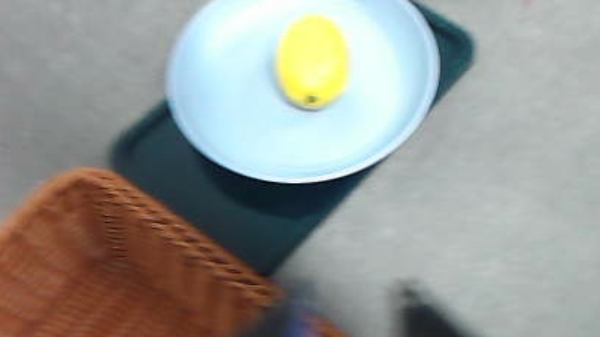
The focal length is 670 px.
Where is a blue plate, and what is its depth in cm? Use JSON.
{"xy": [231, 110], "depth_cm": 52.1}
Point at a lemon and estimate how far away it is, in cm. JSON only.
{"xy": [314, 50], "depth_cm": 48.6}
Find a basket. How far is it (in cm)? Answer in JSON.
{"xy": [96, 299], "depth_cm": 45.0}
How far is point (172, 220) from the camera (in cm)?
41.4
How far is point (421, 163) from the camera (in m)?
0.488
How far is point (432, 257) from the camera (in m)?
0.452
